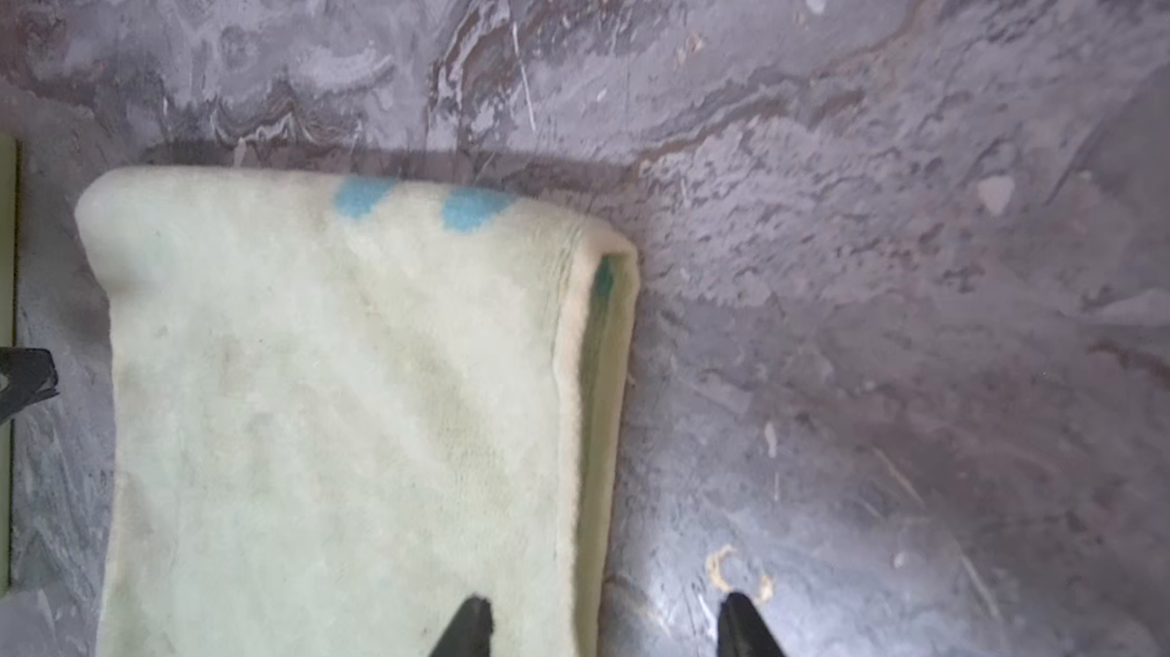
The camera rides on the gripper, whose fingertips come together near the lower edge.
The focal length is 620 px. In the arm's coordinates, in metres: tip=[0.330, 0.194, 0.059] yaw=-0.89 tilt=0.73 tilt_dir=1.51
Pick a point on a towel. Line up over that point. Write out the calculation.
Towel: at (371, 340)
Spot straight below the gripper: (715, 527)
Offset right in the image ≈ -0.095 m
Offset up in the image ≈ 0.035 m
Image right, in the arm's axes = (cos(yaw), sin(yaw)) = (cos(-0.89), sin(-0.89)) = (0.629, -0.777)
Image up, in the arm's axes = (-sin(yaw), cos(yaw)) = (0.777, 0.629)
Move = offset right × image right + offset up × image up = -0.095 × (0.629, -0.777) + 0.035 × (0.777, 0.629) = (-0.033, 0.096) m
Goal = tip + move = (0.330, 0.194) + (-0.033, 0.096) = (0.297, 0.290) m
Length of the move = √((-0.033)² + 0.096²) = 0.102 m
Lined up before the move (within 0.02 m)? 0.102 ≥ 0.02, so no
